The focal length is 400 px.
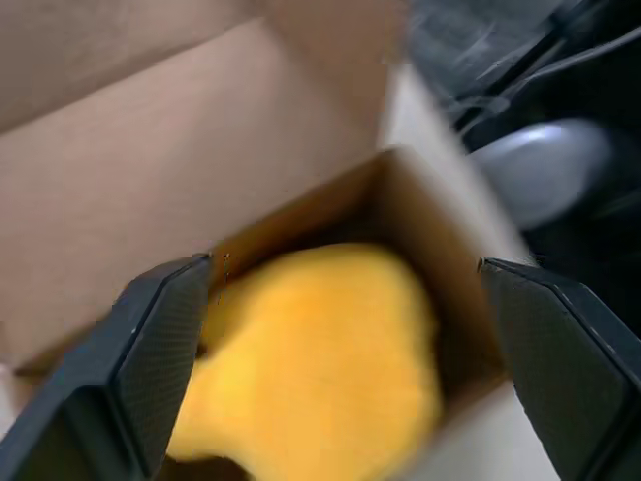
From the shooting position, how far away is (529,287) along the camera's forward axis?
0.08 metres

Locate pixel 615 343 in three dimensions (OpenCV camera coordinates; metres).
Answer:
(0.047, 0.016, 0.061)

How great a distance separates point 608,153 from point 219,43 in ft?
1.08

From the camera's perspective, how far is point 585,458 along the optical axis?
0.06 m

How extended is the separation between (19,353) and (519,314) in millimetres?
168

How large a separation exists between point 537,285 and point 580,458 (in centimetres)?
3.0

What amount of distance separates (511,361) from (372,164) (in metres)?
0.10

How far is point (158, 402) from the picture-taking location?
0.218 feet

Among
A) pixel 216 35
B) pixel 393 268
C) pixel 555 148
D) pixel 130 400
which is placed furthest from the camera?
pixel 555 148

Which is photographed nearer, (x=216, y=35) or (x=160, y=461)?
(x=160, y=461)

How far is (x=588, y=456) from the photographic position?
2.44 inches

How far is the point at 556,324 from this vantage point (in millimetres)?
69

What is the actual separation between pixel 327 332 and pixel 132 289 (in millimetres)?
84

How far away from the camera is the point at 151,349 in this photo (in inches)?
2.51

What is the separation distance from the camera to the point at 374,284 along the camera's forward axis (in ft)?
0.52

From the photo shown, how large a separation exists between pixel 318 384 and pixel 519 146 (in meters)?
0.35

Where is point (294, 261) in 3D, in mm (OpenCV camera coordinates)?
(-9, 9, 164)

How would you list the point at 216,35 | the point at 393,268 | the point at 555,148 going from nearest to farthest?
the point at 393,268
the point at 216,35
the point at 555,148

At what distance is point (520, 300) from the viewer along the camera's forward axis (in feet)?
0.27

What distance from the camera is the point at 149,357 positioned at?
0.207 ft

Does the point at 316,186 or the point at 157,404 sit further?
the point at 316,186

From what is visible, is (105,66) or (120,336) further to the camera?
(105,66)

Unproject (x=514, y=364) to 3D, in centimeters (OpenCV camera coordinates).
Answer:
(4.2, 2.6, 8.3)
